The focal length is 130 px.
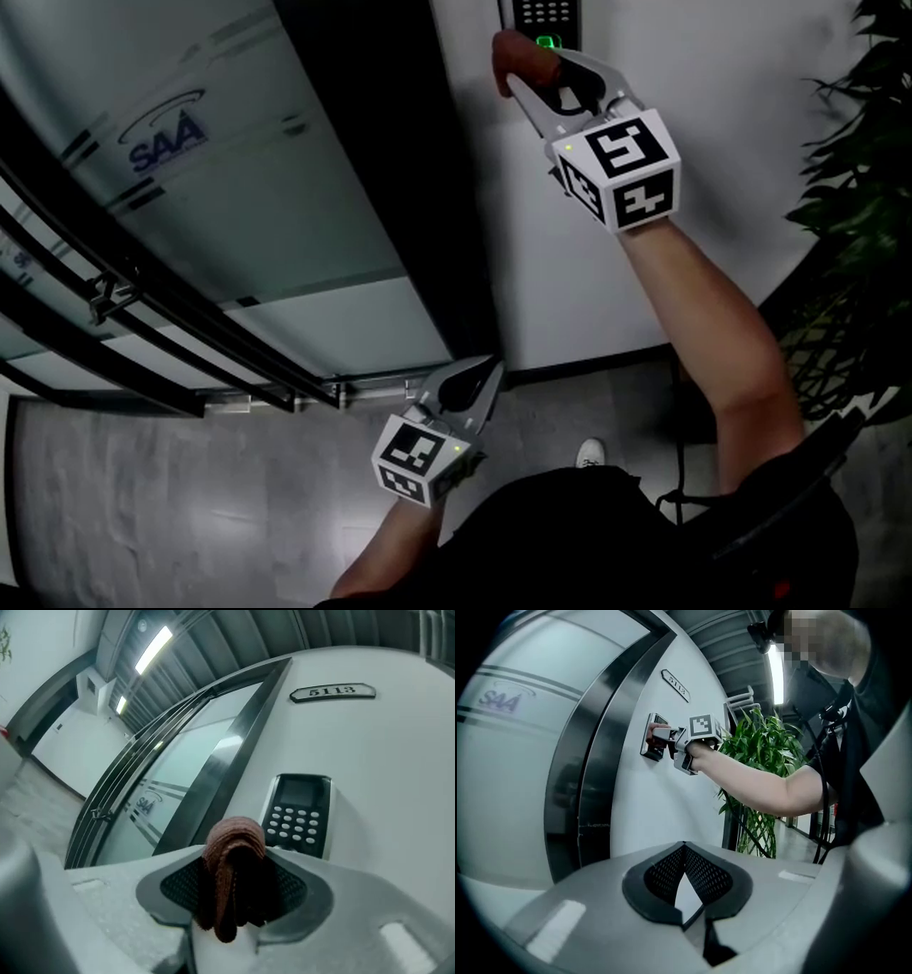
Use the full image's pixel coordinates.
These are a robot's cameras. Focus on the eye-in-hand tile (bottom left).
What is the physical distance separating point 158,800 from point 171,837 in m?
0.345

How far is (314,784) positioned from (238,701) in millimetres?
808

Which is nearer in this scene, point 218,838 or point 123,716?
point 218,838

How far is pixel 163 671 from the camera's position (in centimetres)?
186.9

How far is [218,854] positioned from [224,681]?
148.8 cm

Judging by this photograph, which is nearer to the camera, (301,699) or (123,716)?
(301,699)

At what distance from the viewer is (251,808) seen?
204 millimetres

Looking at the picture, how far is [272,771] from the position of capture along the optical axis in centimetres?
22.1

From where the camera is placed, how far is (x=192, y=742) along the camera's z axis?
25.14 inches

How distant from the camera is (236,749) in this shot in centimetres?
24.3

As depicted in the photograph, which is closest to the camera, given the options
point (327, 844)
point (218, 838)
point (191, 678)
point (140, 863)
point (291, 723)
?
point (140, 863)

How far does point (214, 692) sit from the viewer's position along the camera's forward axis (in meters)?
1.114

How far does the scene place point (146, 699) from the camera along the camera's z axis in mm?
2712

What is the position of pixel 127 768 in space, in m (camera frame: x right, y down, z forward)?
(-0.764, -0.162, 0.845)

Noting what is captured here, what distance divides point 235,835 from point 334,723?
301 millimetres

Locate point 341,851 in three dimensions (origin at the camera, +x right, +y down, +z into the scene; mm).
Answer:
(127, 71, 111)

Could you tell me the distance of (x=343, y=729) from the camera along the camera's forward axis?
0.181 metres

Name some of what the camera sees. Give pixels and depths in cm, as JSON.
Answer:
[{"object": "cloth", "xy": [232, 857], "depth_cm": 8.0}, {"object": "keypad", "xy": [301, 815], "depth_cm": 12.6}]
